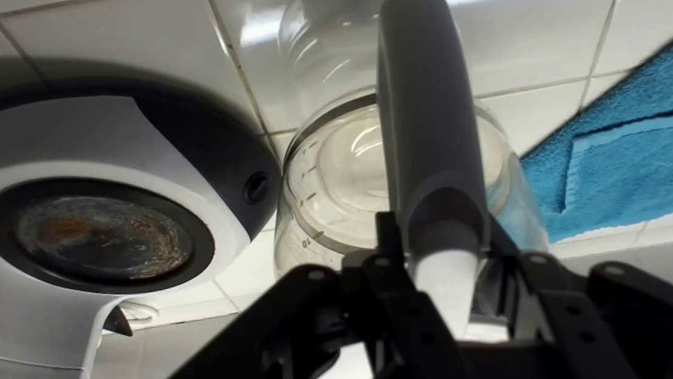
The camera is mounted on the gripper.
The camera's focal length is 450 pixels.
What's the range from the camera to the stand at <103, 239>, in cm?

It's about 30.2 centimeters away.

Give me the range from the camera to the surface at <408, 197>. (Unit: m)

Somewhere near 0.151 meters.

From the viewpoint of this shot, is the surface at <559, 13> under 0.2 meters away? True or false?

False.

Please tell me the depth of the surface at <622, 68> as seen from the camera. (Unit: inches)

The surface at <622, 68> sits about 11.4 inches away.

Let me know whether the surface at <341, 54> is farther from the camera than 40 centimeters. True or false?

False.

